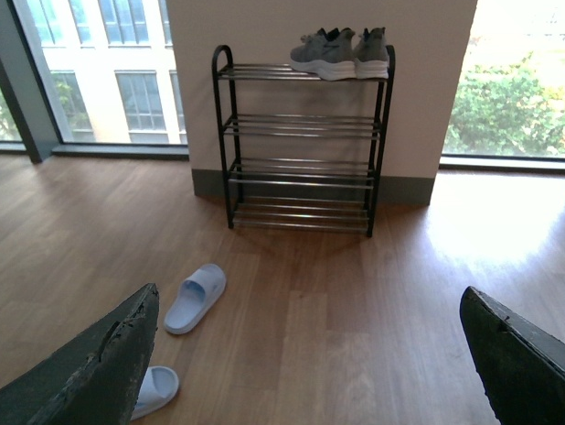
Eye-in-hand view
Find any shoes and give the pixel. (338,49)
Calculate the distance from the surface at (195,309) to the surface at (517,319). 84.8 centimeters
